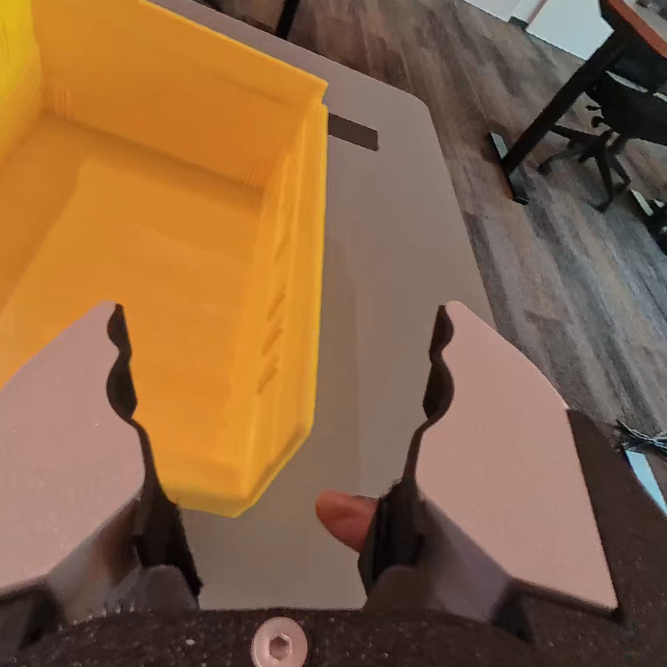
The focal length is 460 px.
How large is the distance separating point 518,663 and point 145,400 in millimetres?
235

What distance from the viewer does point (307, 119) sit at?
0.343 m

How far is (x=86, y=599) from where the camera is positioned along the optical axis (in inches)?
2.46

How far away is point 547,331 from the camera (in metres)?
1.787

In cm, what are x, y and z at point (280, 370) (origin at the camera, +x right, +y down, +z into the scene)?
(-2.6, 1.7, 21.1)

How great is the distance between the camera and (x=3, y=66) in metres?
0.267

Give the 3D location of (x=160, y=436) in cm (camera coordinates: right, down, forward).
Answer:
(-9.5, 5.6, 24.3)

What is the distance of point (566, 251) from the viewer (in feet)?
7.307

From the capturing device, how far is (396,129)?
0.583m

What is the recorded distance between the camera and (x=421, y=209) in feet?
1.636

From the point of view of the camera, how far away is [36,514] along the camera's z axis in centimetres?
6.4

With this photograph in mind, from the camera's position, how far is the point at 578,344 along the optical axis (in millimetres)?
1823

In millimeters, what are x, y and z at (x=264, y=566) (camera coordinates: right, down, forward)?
(-37, 118, 233)
